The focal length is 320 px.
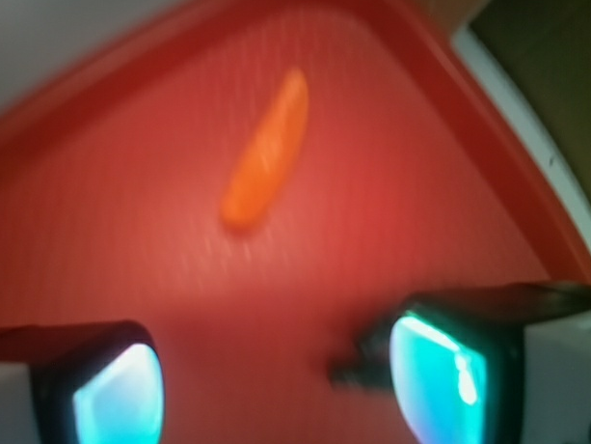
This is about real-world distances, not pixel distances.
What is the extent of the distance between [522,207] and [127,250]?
7.30 inches

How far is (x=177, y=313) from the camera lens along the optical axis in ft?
0.421

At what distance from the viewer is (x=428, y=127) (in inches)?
6.29

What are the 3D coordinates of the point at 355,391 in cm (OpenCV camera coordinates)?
(2.6, 7.3, 13.5)

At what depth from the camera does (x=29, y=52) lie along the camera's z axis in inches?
4.22

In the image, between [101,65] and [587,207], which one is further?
[587,207]

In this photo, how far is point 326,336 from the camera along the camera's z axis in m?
0.137

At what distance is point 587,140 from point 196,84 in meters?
0.208

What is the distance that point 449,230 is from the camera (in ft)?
0.505

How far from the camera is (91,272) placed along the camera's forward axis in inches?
4.92

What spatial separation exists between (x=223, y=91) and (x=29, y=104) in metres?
0.081

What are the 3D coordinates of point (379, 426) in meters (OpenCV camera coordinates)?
(0.037, 0.089, 0.135)

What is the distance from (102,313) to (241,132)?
97 millimetres

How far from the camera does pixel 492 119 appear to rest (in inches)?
5.83

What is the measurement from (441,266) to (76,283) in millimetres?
161

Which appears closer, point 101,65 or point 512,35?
point 101,65

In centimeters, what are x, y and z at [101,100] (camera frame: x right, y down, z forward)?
(-8.4, -5.3, 13.1)

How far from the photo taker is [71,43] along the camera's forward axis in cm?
11.7

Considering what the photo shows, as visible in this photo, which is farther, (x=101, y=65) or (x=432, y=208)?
(x=432, y=208)

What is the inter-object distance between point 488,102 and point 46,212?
0.205 m

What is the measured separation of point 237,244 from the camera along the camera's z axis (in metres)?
0.137
